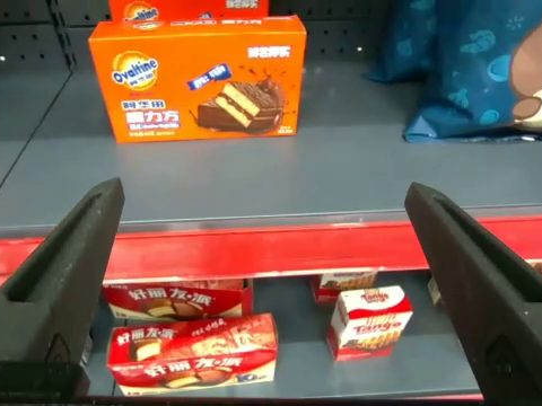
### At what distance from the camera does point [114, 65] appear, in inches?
Approx. 12.2 inches.

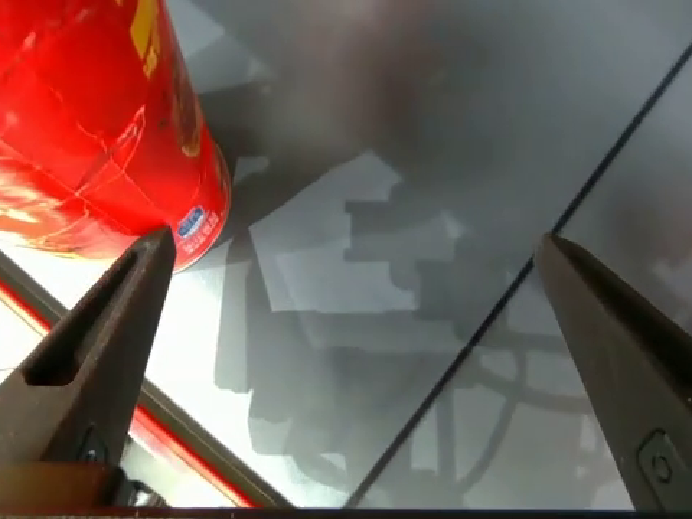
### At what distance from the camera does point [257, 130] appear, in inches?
Approx. 7.8 inches.

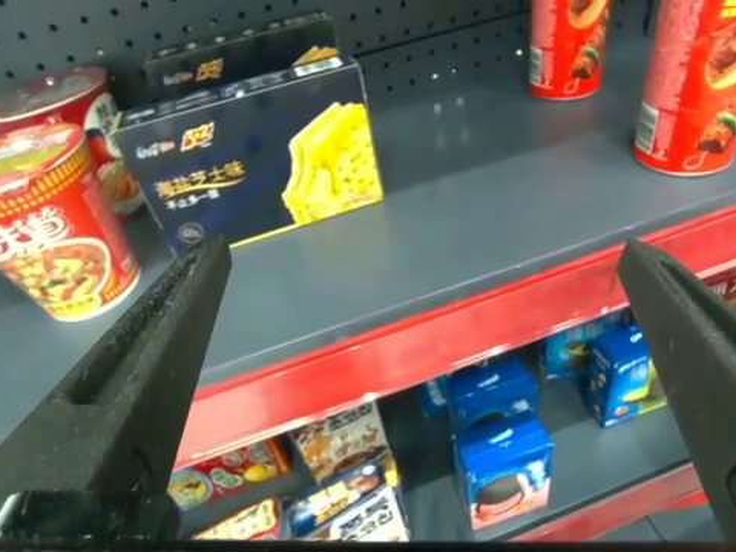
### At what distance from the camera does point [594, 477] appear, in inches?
Approx. 23.9 inches.

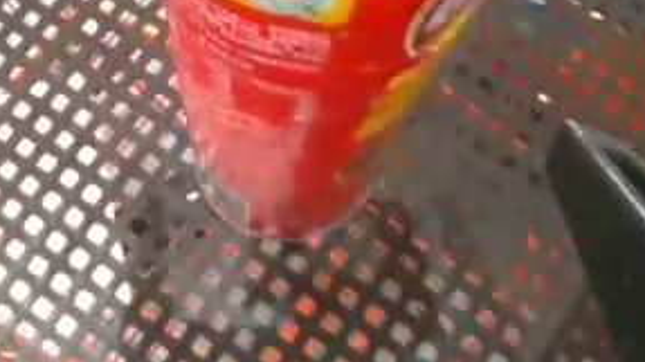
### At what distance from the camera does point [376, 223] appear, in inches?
Approx. 10.5 inches.

